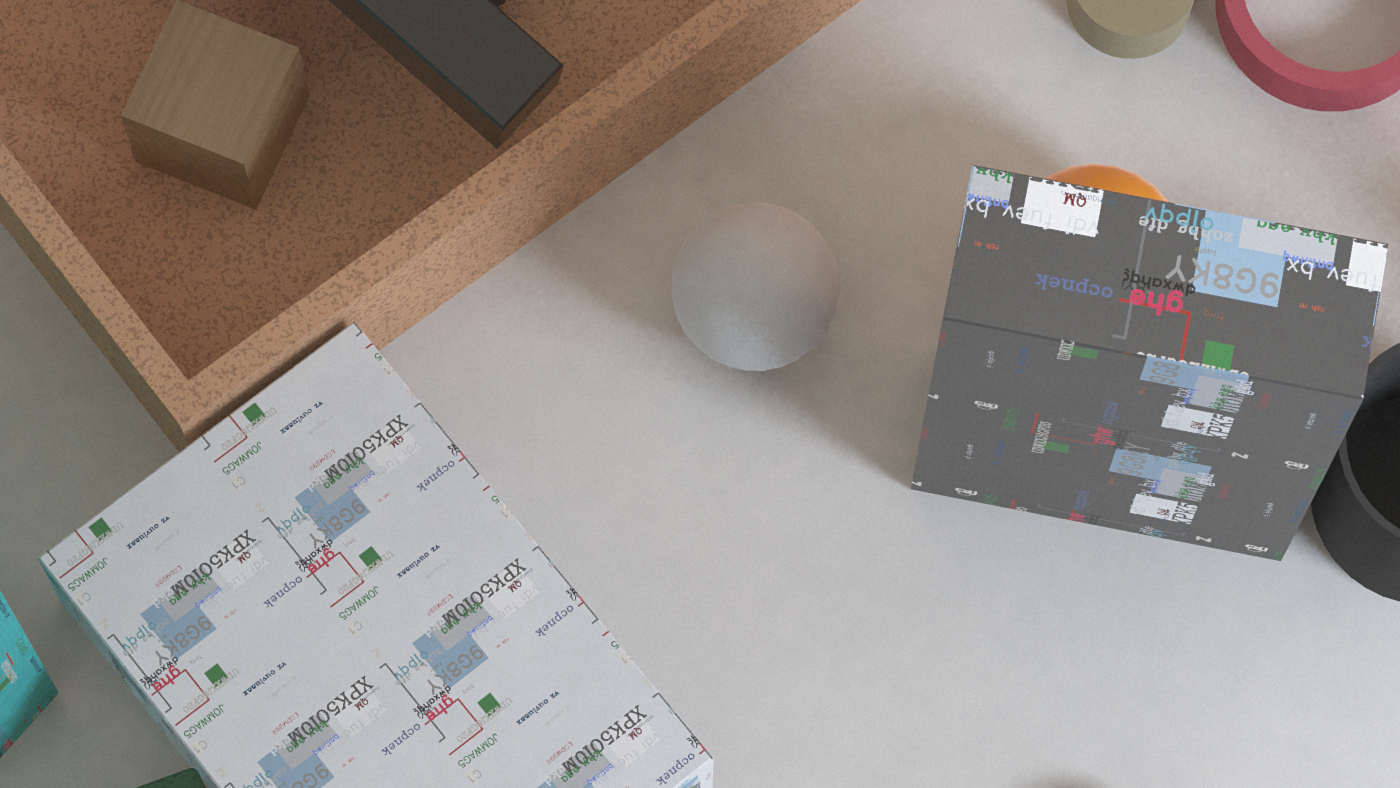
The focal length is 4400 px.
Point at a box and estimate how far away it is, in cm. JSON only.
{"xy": [1145, 363], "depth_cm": 154.9}
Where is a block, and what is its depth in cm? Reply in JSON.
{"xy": [216, 104], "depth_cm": 174.2}
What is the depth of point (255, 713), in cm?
165.8
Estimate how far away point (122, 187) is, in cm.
178.8
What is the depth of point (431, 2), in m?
1.73
